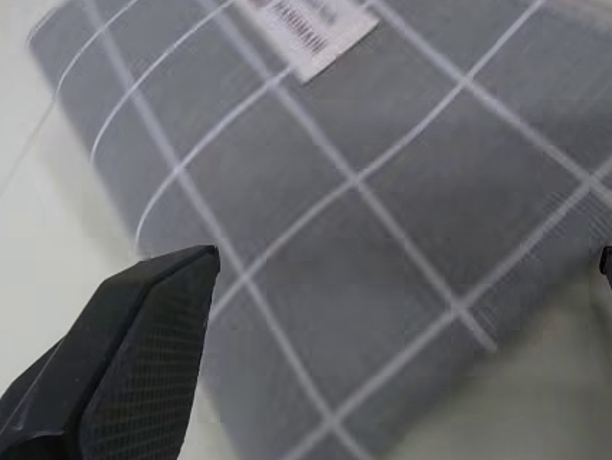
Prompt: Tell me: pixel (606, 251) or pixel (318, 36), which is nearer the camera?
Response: Pixel (606, 251) is in front.

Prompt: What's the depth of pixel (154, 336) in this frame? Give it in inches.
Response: 3 in.

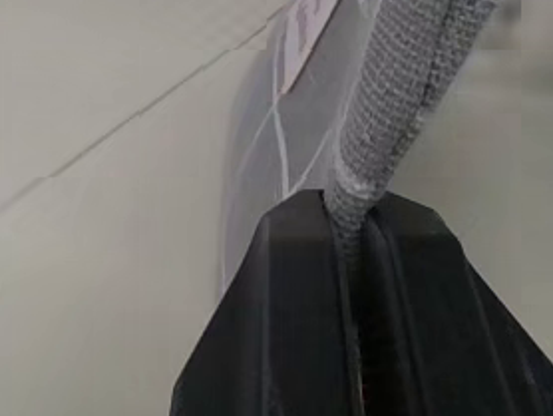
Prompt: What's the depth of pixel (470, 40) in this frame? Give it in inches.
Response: 3 in.

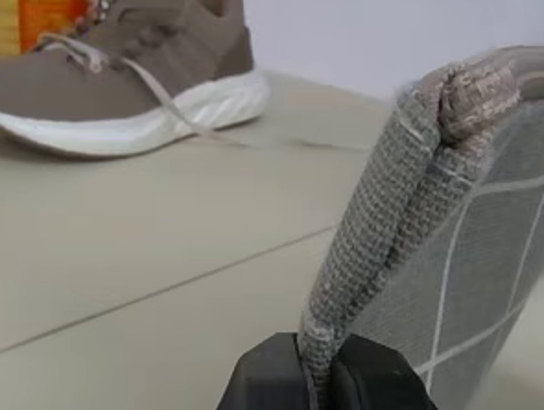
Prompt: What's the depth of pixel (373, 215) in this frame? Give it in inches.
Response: 3 in.

